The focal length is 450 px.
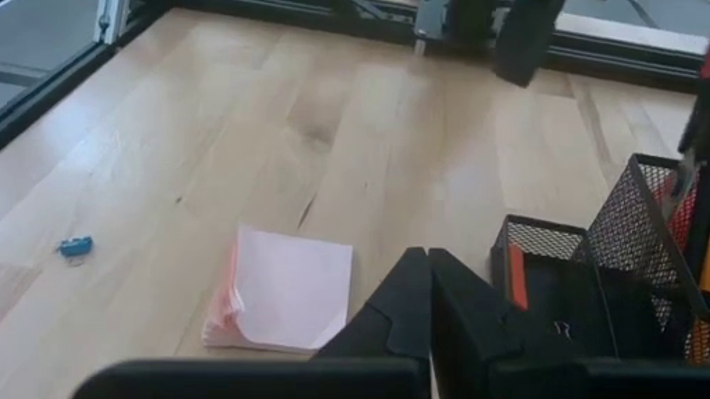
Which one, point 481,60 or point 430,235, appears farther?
point 481,60

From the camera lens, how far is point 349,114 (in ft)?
1.357

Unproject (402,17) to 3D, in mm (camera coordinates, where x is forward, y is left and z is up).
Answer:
(518, -55, 209)

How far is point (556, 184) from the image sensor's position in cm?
36.6

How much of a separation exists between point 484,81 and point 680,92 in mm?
241

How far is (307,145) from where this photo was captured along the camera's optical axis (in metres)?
0.377

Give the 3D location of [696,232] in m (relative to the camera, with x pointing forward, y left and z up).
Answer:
(0.213, -0.170, -0.017)

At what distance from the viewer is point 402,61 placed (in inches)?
19.46

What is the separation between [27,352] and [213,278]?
9.5cm

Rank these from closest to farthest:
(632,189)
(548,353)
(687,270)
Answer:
(548,353) < (687,270) < (632,189)

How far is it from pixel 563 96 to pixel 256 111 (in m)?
0.319

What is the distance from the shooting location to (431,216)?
32.9 cm

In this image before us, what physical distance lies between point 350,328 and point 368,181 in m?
0.284

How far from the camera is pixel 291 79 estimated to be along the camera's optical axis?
446 mm

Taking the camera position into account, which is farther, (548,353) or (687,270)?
(687,270)

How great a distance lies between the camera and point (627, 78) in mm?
504

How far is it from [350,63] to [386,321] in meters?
0.443

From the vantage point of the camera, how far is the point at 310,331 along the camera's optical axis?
254 millimetres

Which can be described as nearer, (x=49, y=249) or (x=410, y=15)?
(x=49, y=249)

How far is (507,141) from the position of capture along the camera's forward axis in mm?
404

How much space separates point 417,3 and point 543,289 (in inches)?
17.51

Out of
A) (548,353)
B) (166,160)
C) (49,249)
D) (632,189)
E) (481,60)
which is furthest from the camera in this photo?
(481,60)

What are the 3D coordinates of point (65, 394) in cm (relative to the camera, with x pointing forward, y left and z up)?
(22.3, 13.9, -9.4)
